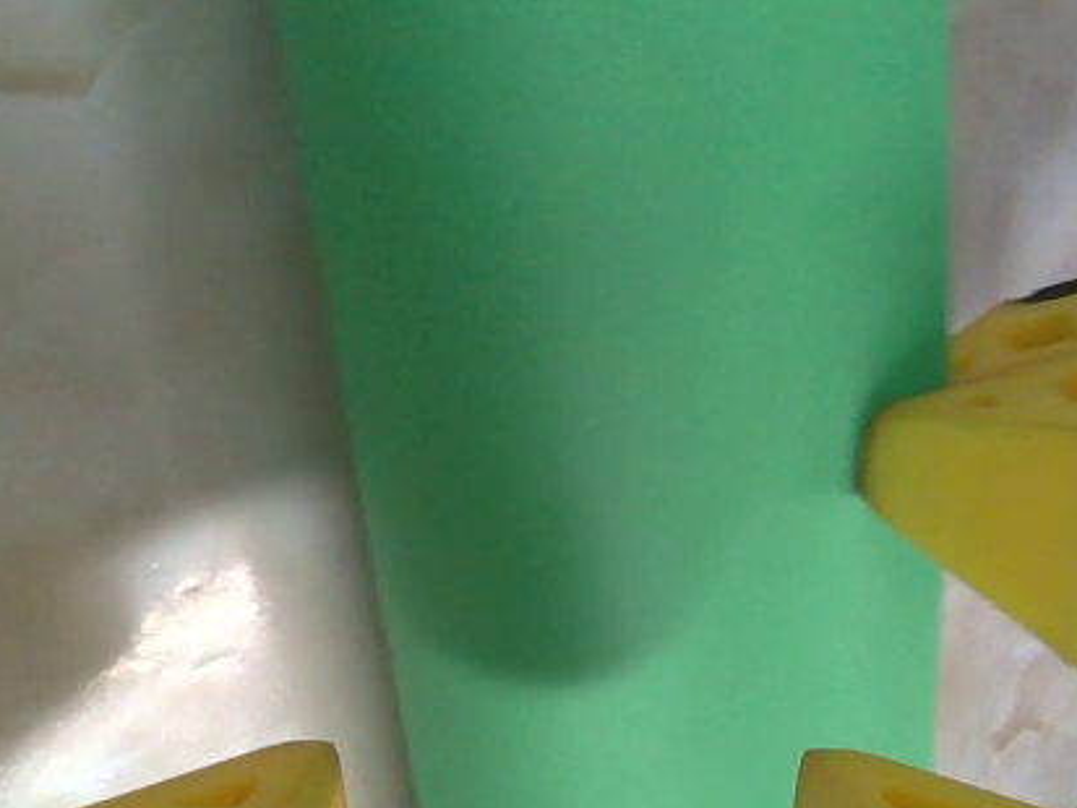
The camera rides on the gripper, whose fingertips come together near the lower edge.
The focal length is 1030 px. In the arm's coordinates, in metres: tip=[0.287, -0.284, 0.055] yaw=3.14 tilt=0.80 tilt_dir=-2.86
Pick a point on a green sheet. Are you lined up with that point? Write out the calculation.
Green sheet: at (616, 37)
Going straight down, the gripper lands at: (329, 649)
Gap right in the picture ≈ 0.016 m
Gap up in the picture ≈ 0.068 m
Picture right, in the arm's axes = (cos(yaw), sin(yaw)) = (cos(3.14), sin(3.14)) = (-1.000, 0.002)
Picture up, in the arm's axes = (-sin(yaw), cos(yaw)) = (-0.002, -1.000)
Move = gap right · picture right + gap up · picture up = 0.016 · (-1.000, 0.002) + 0.068 · (-0.002, -1.000) = (-0.016, -0.068) m
Goal = tip + move = (0.287, -0.284) + (-0.016, -0.068) = (0.271, -0.352) m
Distance to move = √((-0.016)² + (-0.068)²) = 0.070 m
Lined up (within 0.02 m)? 0.070 ≥ 0.02, so no
